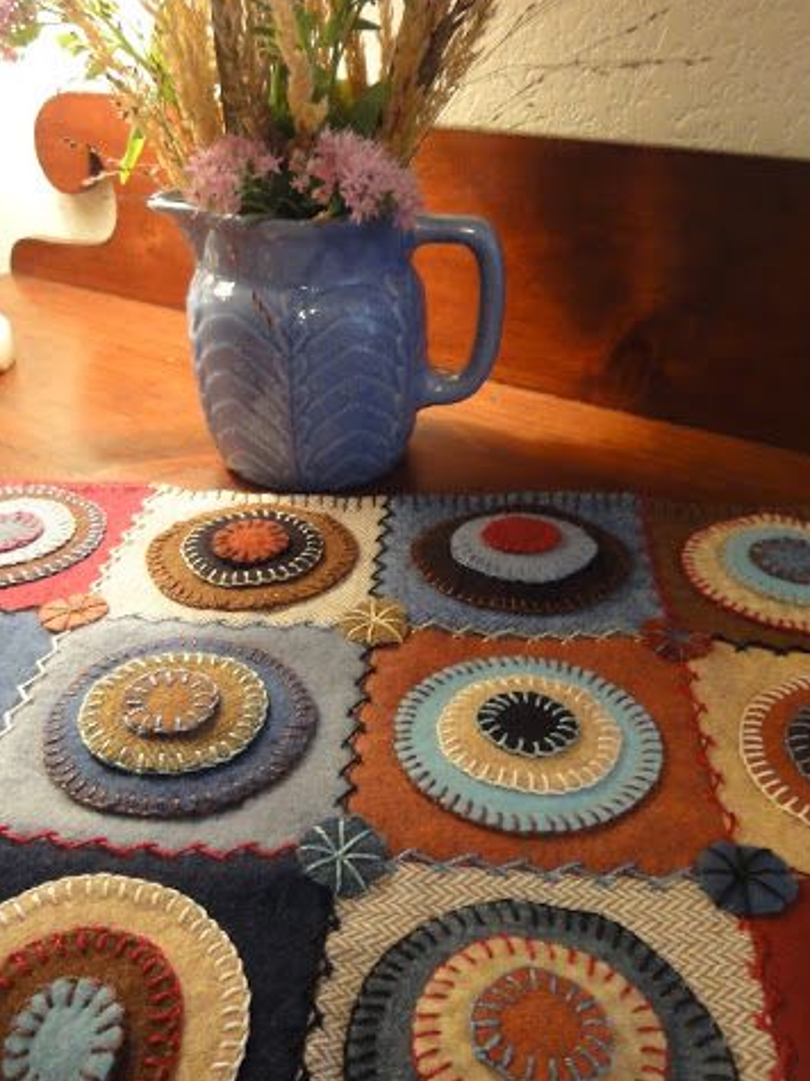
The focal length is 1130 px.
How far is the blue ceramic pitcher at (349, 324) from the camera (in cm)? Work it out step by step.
Endpoints: (189, 337), (502, 337)
Real size ≈ 18.6 cm
Apparent size = 502 - 189 = 313 px
Distance from the camera = focal length × real size / apparent size = 1130 × 18.6 / 313 = 67.2 cm
